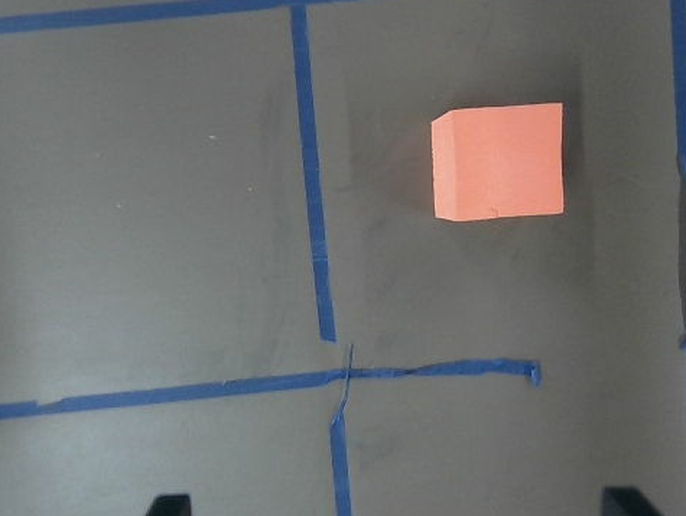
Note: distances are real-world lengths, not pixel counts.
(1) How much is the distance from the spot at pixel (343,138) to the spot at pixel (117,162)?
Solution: About 13.9 centimetres, straight-line.
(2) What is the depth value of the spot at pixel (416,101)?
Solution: It's roughly 41.5 centimetres from the lens.
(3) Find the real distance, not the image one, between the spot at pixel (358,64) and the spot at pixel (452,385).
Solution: roughly 21.1 centimetres
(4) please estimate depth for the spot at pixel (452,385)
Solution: 43.3 centimetres or so.
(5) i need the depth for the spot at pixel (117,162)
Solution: I'd say 41.2 centimetres.
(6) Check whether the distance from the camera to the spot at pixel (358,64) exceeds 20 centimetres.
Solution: Yes.
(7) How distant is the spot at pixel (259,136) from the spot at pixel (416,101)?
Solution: Roughly 9.9 centimetres in a straight line.
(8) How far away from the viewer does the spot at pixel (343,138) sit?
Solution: 41.6 centimetres, roughly.
